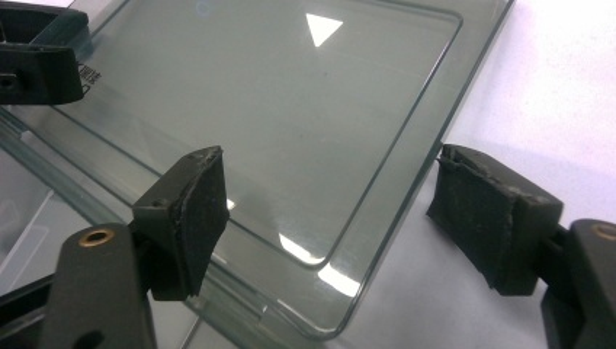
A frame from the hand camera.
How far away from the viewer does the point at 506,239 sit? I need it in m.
0.067 metres, roughly.
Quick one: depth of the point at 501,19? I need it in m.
Its depth is about 0.116 metres.
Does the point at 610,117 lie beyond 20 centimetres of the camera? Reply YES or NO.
NO
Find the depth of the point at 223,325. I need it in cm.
About 10.0 centimetres.
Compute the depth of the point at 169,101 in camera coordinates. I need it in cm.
It's about 15.8 centimetres away.
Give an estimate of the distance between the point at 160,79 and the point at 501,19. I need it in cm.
Estimated: 15.7 centimetres.
